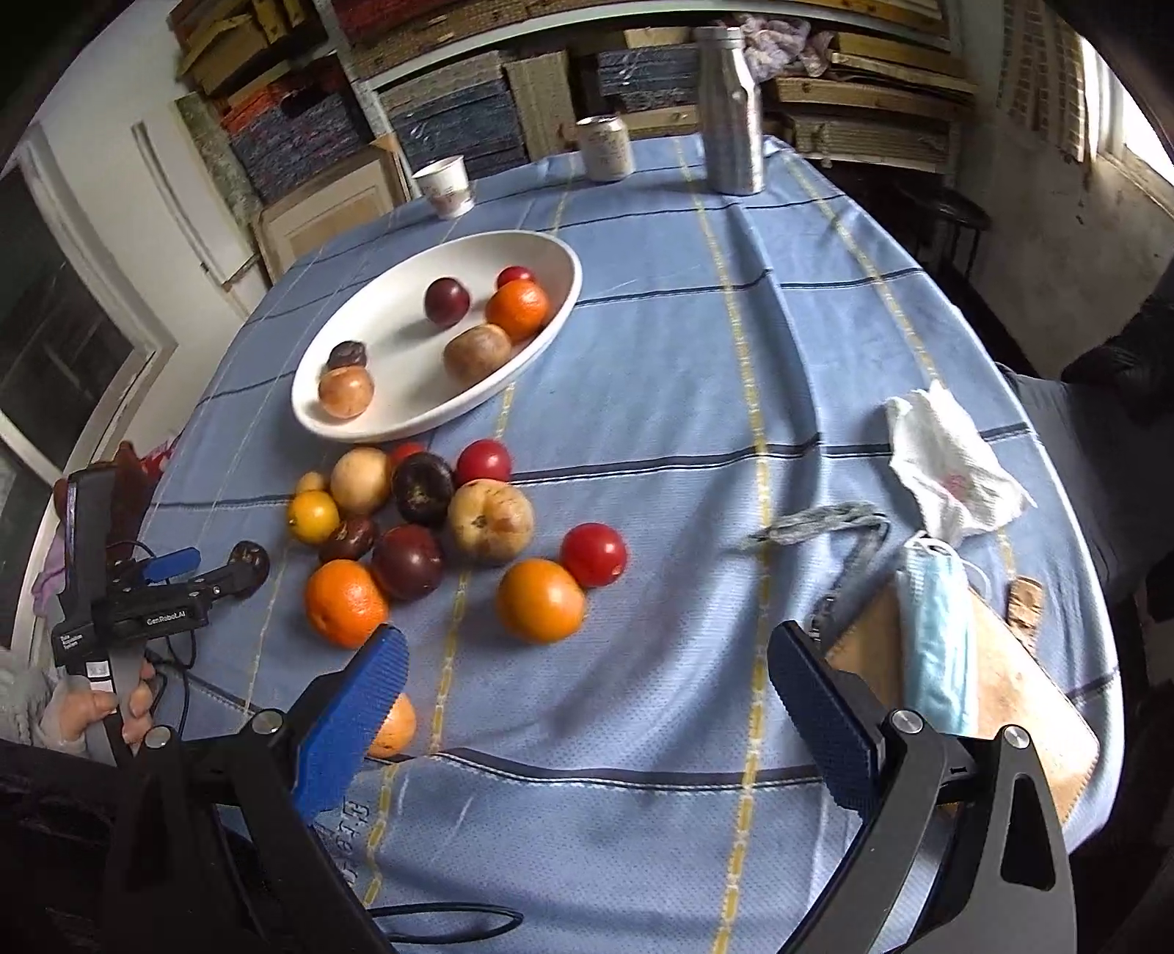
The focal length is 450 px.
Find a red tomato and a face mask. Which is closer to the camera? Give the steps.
Red tomato: pixel (593, 555), depth ≈ 19.8 cm
Face mask: pixel (939, 641), depth ≈ 12.8 cm
Comparison: 12.8 < 19.8
Closer to the camera: face mask
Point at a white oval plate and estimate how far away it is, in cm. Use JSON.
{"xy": [417, 395], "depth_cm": 30.6}
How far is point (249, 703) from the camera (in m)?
0.214
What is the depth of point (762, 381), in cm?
25.6
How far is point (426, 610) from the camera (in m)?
0.226
